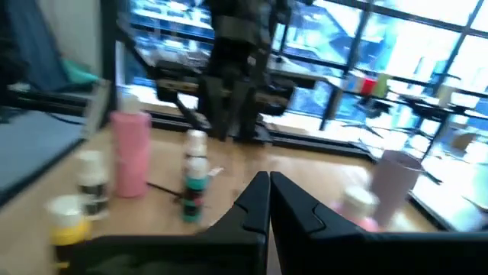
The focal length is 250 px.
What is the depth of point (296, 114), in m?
3.635
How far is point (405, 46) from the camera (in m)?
3.477
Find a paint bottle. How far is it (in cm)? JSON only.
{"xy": [197, 163], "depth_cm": 35.3}
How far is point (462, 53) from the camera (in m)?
3.440
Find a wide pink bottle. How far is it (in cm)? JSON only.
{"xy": [131, 121], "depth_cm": 35.1}
